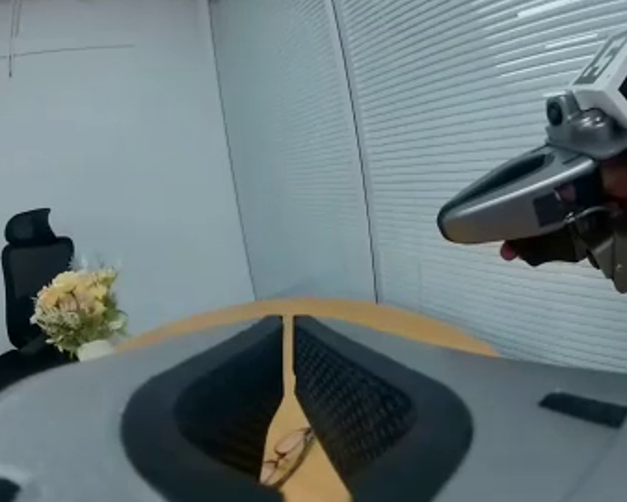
### What depth would a depth sensor at the camera report for the spot at (147, 333)? (Unit: m) Tell me briefly.
0.8 m or so.

### Depth of the spot at (209, 259) minus depth of the spot at (123, 259)? (Unit: m) Tell me briefly.
0.3 m more distance.

### What depth would a depth sensor at the camera report for the spot at (160, 99)? (Unit: m) Answer in a sentence.
The spot at (160, 99) sits about 1.5 m away.

### i need the depth for the spot at (280, 186)
(Unit: m) Answer in a sentence.
The camera is 1.3 m from the spot at (280, 186).

